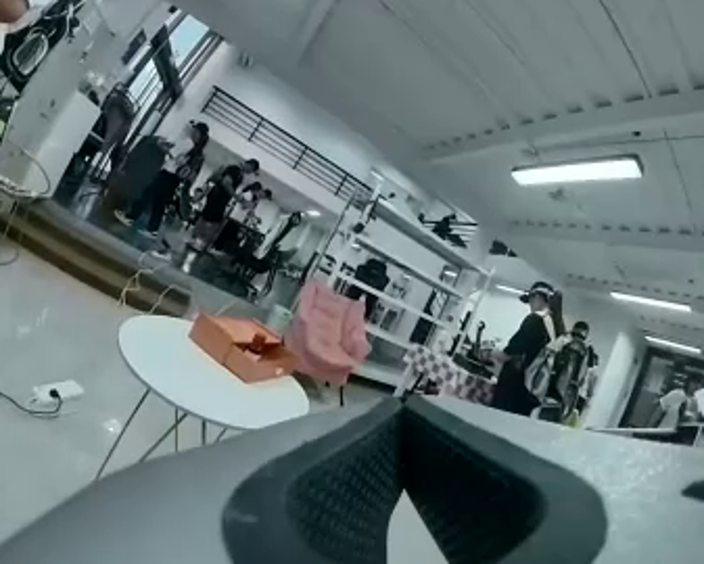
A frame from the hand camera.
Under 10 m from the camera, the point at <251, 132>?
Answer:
yes
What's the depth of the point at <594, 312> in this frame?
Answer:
roughly 5.44 m
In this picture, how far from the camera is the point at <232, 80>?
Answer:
roughly 6.57 m
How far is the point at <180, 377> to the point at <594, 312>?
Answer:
roughly 7.19 m
